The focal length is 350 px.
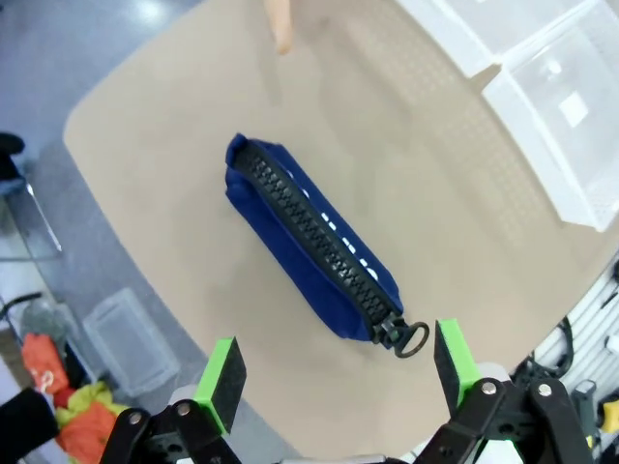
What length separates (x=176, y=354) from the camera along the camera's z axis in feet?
4.067

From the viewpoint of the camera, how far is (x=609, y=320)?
0.517 metres

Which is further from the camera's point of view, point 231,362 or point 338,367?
point 338,367

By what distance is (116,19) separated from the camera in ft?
3.986

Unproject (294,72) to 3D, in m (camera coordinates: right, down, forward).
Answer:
(-0.019, -0.180, 0.356)

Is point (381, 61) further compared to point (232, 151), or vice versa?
point (381, 61)

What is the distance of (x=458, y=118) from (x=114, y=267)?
1318mm

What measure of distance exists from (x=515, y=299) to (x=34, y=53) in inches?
83.52

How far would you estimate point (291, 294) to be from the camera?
0.363 meters

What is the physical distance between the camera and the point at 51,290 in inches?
48.89

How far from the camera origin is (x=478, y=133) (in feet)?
1.189

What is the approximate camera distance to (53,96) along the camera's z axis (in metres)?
1.211

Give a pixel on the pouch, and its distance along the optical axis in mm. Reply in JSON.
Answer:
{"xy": [310, 246], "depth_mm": 267}

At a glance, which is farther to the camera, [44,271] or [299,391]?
[44,271]

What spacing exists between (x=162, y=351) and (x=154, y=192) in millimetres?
1089

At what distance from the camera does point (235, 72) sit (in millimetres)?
354

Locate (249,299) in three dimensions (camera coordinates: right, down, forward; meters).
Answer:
(-0.066, 0.065, 0.362)

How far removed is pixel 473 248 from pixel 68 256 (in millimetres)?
1492
